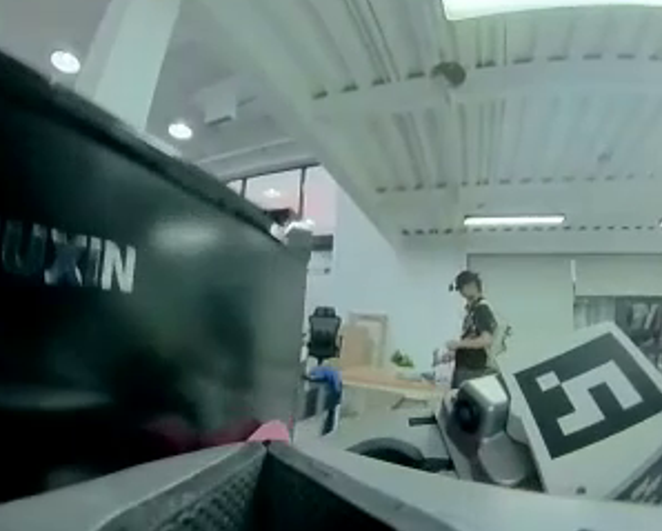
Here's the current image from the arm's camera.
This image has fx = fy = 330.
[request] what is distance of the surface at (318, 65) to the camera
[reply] about 7.5 feet
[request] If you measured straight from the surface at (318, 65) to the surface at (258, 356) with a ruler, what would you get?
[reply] about 8.5 feet
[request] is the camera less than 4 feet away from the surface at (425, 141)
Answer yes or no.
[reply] no
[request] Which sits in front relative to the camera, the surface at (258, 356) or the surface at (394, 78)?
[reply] the surface at (258, 356)
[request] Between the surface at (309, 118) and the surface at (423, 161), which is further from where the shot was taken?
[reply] the surface at (423, 161)
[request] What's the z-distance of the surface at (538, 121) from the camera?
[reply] about 8.9 feet
